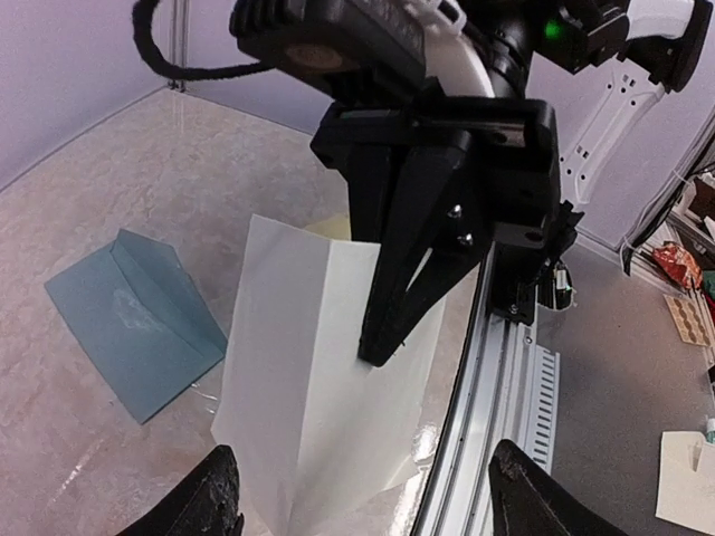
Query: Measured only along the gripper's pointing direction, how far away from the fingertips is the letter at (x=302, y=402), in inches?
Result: 1.2 inches
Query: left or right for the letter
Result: left
